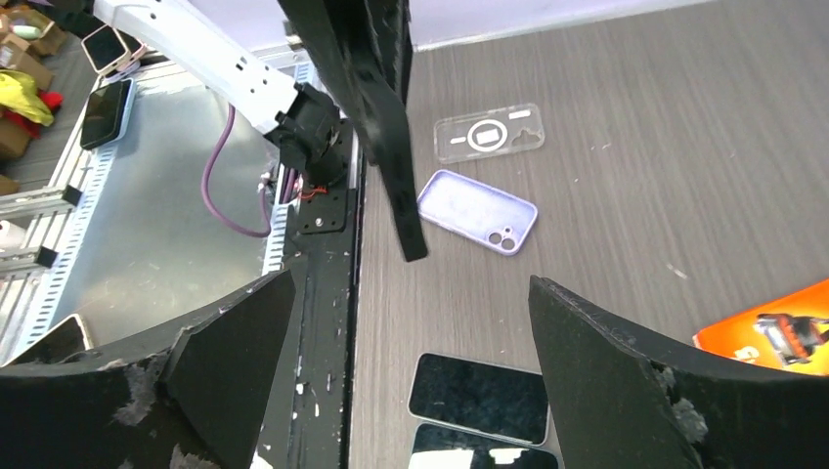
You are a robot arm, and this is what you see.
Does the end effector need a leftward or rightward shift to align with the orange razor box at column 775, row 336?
Right
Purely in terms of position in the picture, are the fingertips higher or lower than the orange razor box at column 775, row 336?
Higher
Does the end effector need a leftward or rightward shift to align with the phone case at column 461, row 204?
Right
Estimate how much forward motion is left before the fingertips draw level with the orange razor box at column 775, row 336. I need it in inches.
About 4.0 inches
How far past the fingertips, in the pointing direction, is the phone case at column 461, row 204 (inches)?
About 12.1 inches
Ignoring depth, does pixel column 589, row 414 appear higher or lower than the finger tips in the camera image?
Lower
